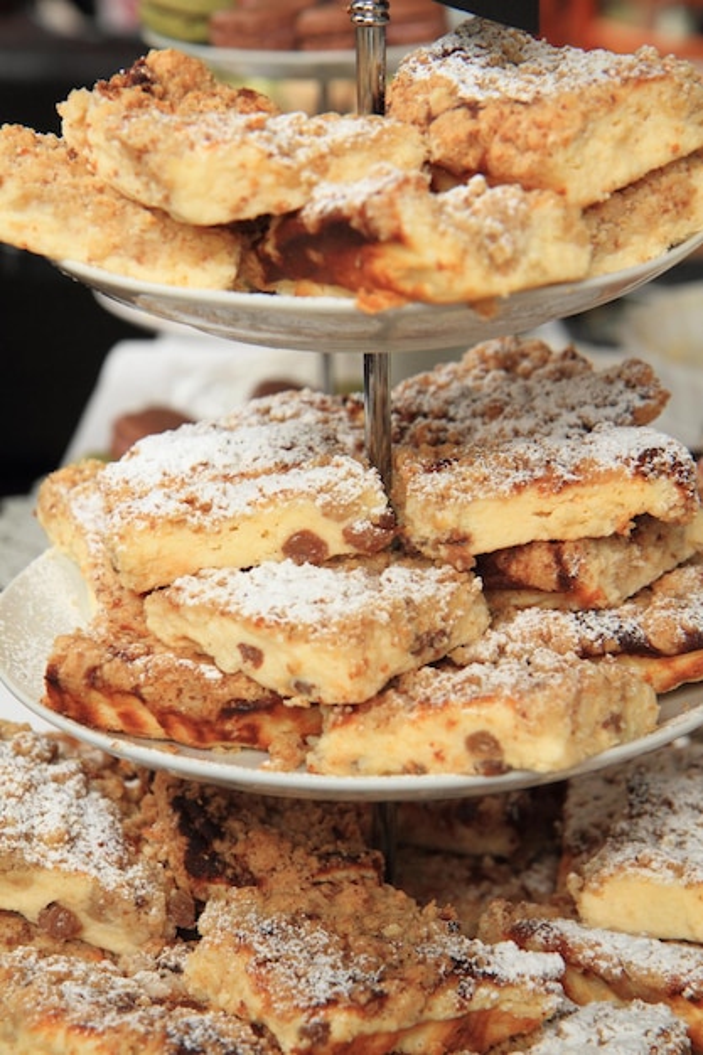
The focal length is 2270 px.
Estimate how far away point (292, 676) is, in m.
0.573
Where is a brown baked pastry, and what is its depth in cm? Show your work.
Location: (225, 150)
Edge pixels: (66, 137), (420, 164)
Span in the image = sqrt((420 - 66)**2 + (164 - 137)**2) = 355 px
Real span ~ 8.5 cm
Distance = focal length * real span / span in the image = 2270 * 8.5 / 355 = 54.4 cm
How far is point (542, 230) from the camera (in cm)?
53.7
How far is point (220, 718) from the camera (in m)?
0.590
